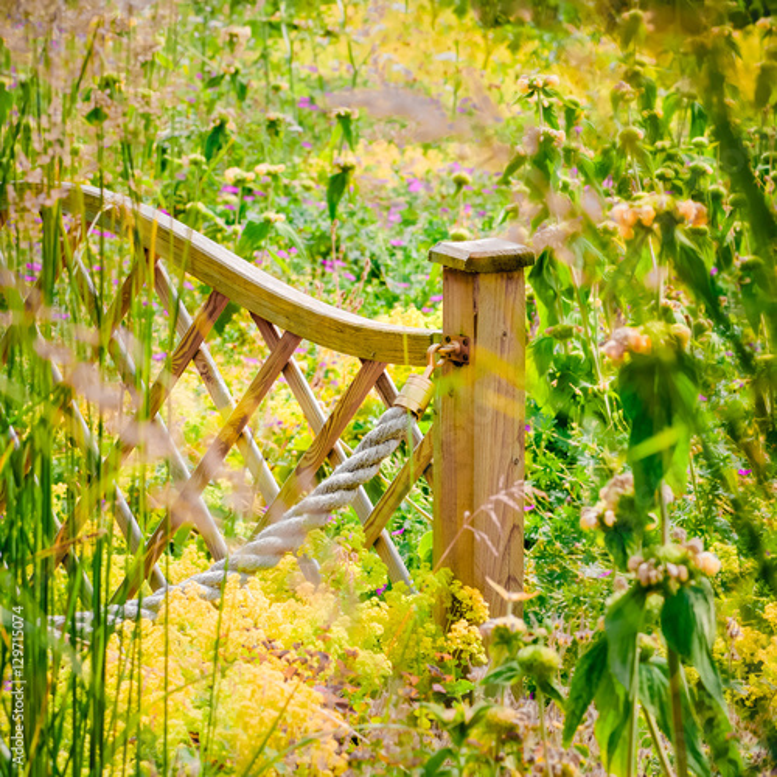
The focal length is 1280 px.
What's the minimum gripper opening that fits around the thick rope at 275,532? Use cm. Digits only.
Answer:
3.8
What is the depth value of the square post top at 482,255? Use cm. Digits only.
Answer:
146.0
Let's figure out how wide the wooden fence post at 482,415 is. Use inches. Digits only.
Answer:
4.1
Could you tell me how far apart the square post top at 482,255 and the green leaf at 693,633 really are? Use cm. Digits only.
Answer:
55.3
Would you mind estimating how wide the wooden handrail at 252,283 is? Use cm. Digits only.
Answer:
5.3
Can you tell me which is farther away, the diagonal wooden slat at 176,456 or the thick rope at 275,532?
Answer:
diagonal wooden slat
